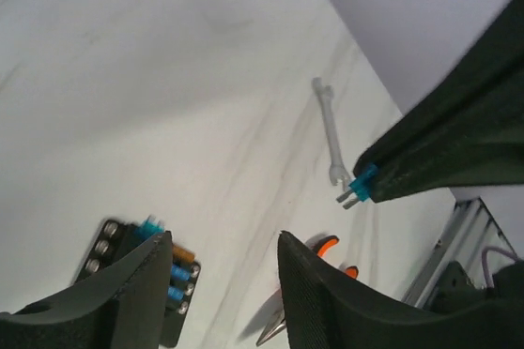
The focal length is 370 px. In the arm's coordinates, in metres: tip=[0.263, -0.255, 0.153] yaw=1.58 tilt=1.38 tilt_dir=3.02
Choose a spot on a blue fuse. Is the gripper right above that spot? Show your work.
Blue fuse: pixel (185, 274)
Going straight down, the gripper lands at: (103, 293)
Error right in the picture ≈ 0.048 m
Error up in the picture ≈ 0.014 m
Picture right, in the arm's axes = (cos(yaw), sin(yaw)) = (cos(1.58), sin(1.58)) = (-0.009, 1.000)
Picture up, in the arm's axes = (-sin(yaw), cos(yaw)) = (-1.000, -0.009)
Move = error right × picture right + error up × picture up = 0.048 × (-0.009, 1.000) + 0.014 × (-1.000, -0.009) = (-0.014, 0.048) m
New position = tip + move = (0.263, -0.255) + (-0.014, 0.048) = (0.249, -0.207) m
Distance to move = √((-0.014)² + 0.048²) = 0.050 m
Lined up (within 0.02 m)? 0.050 ≥ 0.02, so no
